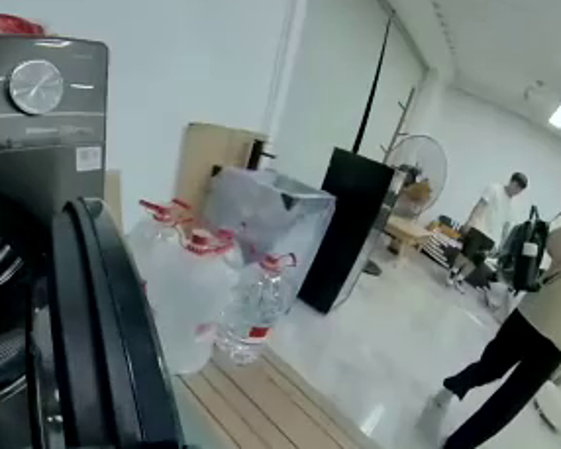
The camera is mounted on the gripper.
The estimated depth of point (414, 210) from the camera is 182 inches.
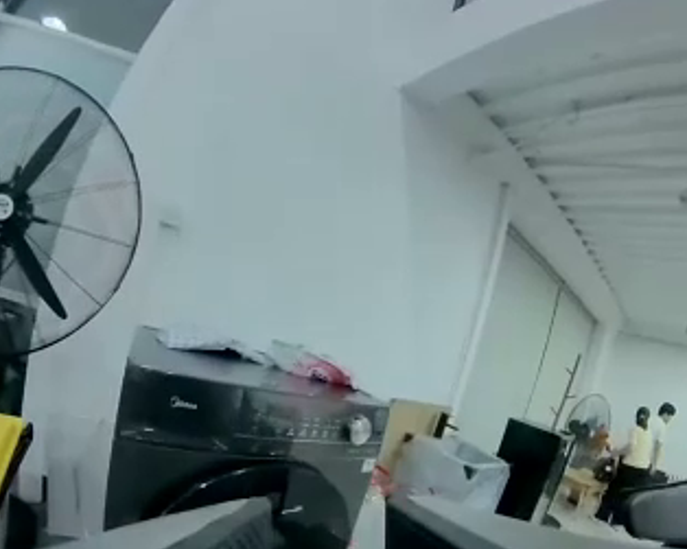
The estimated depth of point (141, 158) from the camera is 42 inches.
